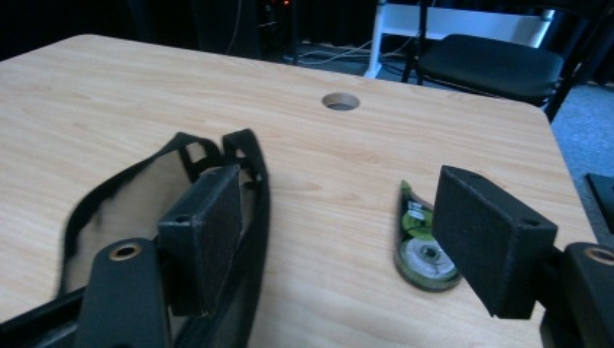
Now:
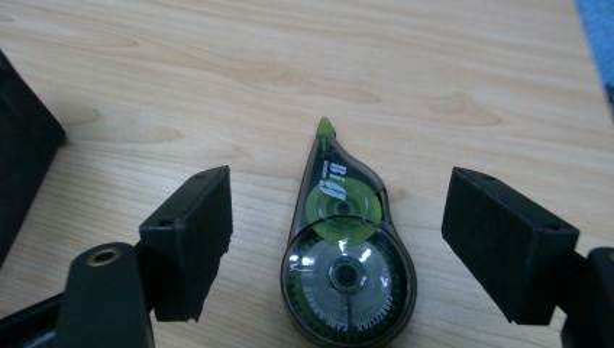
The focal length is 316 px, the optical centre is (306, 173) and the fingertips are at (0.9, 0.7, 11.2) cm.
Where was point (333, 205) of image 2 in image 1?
[417, 222]
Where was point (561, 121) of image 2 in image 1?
[542, 188]
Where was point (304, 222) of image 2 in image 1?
[402, 229]
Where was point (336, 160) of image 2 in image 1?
[415, 200]
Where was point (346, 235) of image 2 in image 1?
[427, 235]
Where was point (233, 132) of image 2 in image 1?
[349, 187]
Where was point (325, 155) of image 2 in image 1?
[408, 198]
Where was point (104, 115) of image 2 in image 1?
[272, 174]
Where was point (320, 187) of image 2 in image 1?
[409, 213]
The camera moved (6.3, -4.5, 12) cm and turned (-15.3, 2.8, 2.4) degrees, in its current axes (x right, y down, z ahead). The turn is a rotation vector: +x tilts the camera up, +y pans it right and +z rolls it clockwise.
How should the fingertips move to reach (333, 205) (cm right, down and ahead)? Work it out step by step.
In image 1: (417, 222)
Lens distortion: small
Corrected for the turn = (417, 222) rotated by (15.3, -2.8, -2.4) degrees = (400, 133)
Parallax in y = 133 - 205 = -72 px
Pixels from centre = 133 - 173 = -40 px
Depth = (focal length * move down - pixels from centre * move ahead) / parallax = (316 * (-4.5) - (-40) * 12) / (-72) = (-1422 - (-480)) / (-72) = -942 / (-72) = 13.1 cm
Right of the camera = (x - centre x) * depth / focal length = (333 - 306) * 13.1 / 316 = 1.1 cm
Down from the camera = (y - centre y) * depth / focal length = (205 - 173) * 13.1 / 316 = 1.3 cm
Offset = (right, down, depth) - fingertips = (1.1, 1.3, 13.1) - (0.9, 0.7, 11.2) = (0.2, 0.6, 1.9) cm
Is that point where the fingertips would close? no
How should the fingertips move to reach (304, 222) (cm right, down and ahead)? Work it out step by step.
In image 1: (402, 229)
Lens distortion: small
Corrected for the turn = (402, 229) rotated by (15.3, -2.8, -2.4) degrees = (385, 140)
Parallax in y = 140 - 222 = -82 px
Pixels from centre = 140 - 173 = -33 px
Depth = (focal length * move down - pixels from centre * move ahead) / parallax = (316 * (-4.5) - (-33) * 12) / (-82) = (-1422 - (-396)) / (-82) = -1026 / (-82) = 12.5 cm
Right of the camera = (x - centre x) * depth / focal length = (304 - 306) * 12.5 / 316 = -0.1 cm
Down from the camera = (y - centre y) * depth / focal length = (222 - 173) * 12.5 / 316 = 1.9 cm
Offset = (right, down, depth) - fingertips = (-0.1, 1.9, 12.5) - (0.9, 0.7, 11.2) = (-1.0, 1.2, 1.3) cm
Is that point where the fingertips would close? maybe
